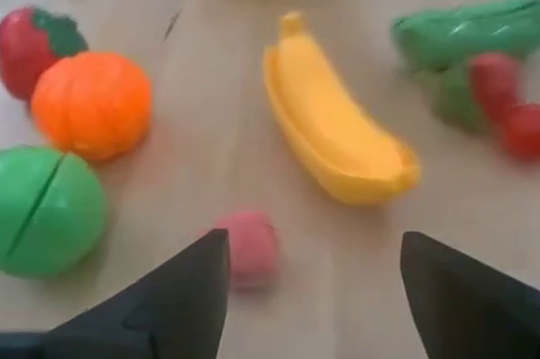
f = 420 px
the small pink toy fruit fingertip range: 4.5cm
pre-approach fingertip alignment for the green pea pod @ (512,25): right 10.6cm, up 6.0cm
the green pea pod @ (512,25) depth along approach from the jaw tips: 12.7cm
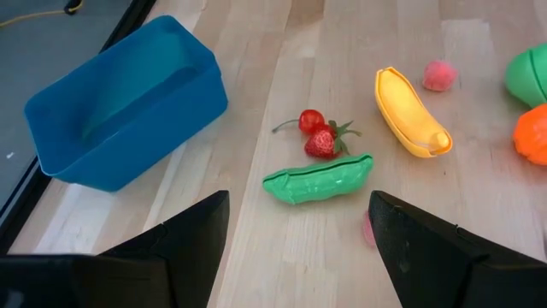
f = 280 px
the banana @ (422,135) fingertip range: 15.6cm
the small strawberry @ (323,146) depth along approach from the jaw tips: 13.6cm
